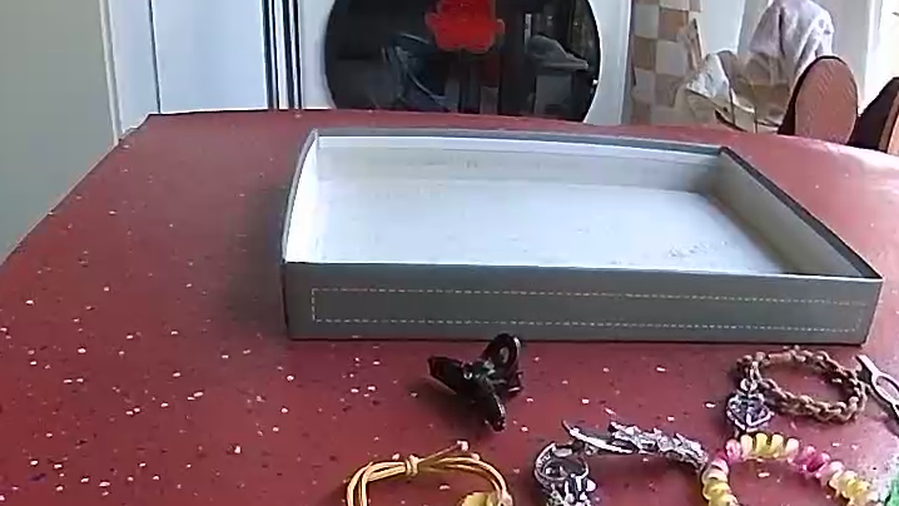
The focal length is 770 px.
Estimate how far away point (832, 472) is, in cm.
24.1
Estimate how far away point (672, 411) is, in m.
0.286
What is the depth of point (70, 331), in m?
0.354
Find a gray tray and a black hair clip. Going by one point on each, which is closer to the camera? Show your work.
Gray tray: at (415, 232), depth ≈ 42.3 cm
Black hair clip: at (491, 378), depth ≈ 28.5 cm
Depths: 28.5 < 42.3
Answer: black hair clip
